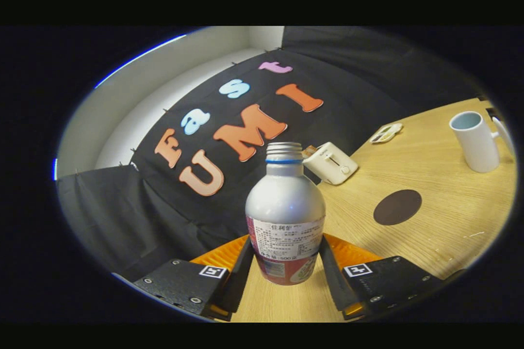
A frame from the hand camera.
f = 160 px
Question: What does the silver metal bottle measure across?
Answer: 0.058 meters.

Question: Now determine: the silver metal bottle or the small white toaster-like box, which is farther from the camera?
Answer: The small white toaster-like box.

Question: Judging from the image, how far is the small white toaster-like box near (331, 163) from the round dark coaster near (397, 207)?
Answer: 0.346 meters.

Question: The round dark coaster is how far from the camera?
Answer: 0.234 meters.

